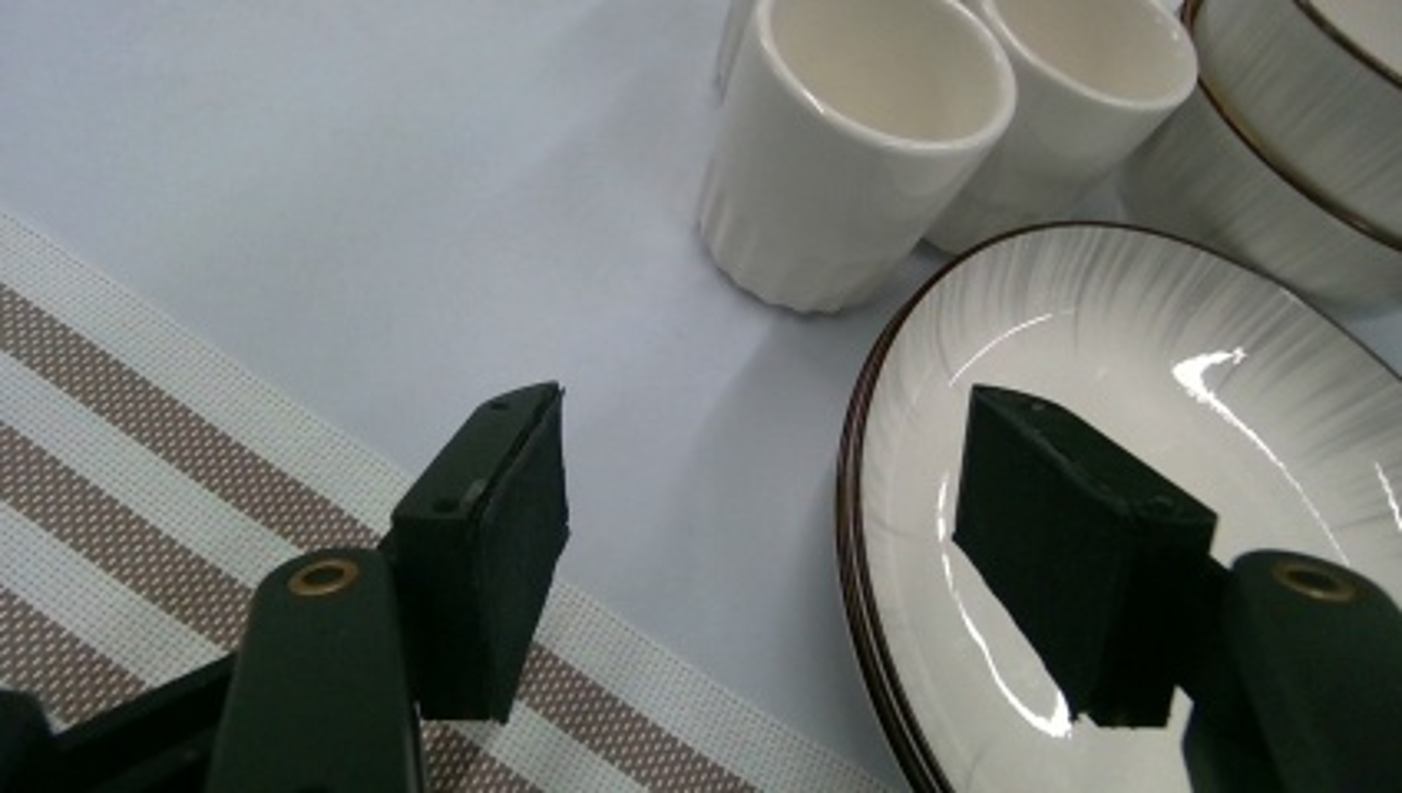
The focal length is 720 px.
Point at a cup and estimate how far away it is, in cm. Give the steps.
Location: (834, 219)
Edges: (721, 121), (967, 176)
Size in the image = √((967 - 721)² + (176 - 121)²) = 252 px
True size ≈ 5.8 cm
Depth = focal length × true size / size in the image = 720 × 5.8 / 252 = 16.6 cm
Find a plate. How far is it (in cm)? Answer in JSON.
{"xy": [1102, 318], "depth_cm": 20.3}
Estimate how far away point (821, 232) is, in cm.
17.2
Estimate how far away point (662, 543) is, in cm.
17.0
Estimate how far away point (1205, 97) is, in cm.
19.0
